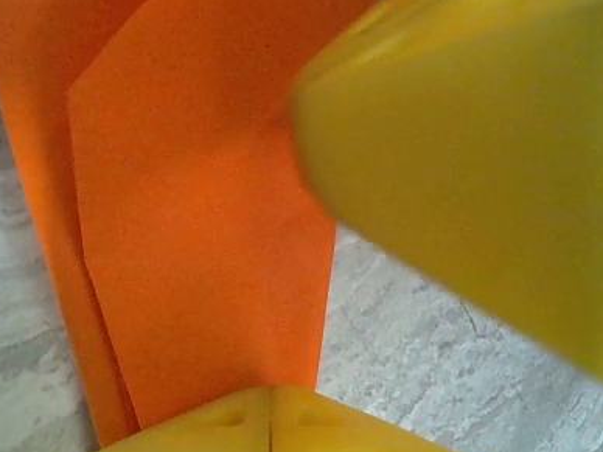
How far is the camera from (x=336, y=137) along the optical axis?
0.199 ft

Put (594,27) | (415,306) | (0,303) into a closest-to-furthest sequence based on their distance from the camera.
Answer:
1. (594,27)
2. (0,303)
3. (415,306)

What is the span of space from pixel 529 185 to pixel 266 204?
0.153 feet

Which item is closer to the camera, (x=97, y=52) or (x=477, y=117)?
(x=477, y=117)

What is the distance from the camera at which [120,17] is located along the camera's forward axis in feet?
0.237

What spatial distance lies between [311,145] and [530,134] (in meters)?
0.024

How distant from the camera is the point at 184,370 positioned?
0.275 feet

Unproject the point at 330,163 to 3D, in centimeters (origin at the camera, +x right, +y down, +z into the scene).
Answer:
(0.3, -0.6, 6.3)

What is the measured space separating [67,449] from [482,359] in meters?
0.087

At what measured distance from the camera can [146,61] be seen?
0.243 feet

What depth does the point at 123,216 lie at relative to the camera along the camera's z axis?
7.5 cm

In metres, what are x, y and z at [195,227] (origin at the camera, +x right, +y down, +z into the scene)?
(-0.014, 0.000, 0.081)

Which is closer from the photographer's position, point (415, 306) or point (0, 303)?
point (0, 303)

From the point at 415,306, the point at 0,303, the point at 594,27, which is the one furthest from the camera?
the point at 415,306

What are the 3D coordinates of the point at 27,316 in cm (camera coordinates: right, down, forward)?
(-3.3, 1.1, 7.2)

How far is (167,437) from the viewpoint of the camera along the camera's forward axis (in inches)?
2.94

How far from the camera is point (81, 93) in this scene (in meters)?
0.070

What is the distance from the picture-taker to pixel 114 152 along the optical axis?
0.240 feet

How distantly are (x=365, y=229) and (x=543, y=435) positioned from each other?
4.42 inches

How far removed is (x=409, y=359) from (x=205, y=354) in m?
0.047

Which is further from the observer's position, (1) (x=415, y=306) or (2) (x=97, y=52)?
(1) (x=415, y=306)

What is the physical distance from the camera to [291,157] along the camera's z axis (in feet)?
0.295

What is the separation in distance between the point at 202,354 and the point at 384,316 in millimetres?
39
